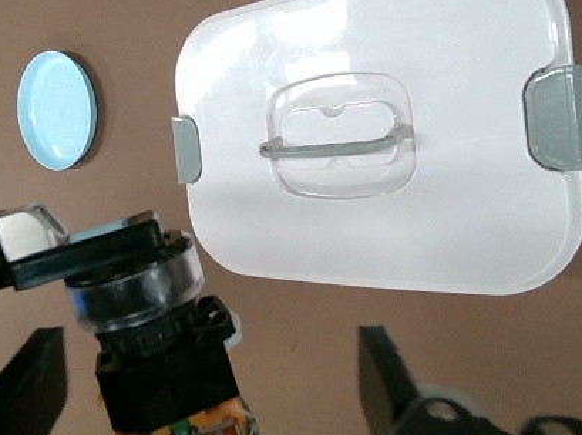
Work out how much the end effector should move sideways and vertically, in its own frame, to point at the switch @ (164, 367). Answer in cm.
2.7 centimeters left and 5.9 centimeters down.

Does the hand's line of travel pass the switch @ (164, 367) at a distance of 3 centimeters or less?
No.

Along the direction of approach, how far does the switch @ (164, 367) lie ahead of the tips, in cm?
About 9.0 centimeters.

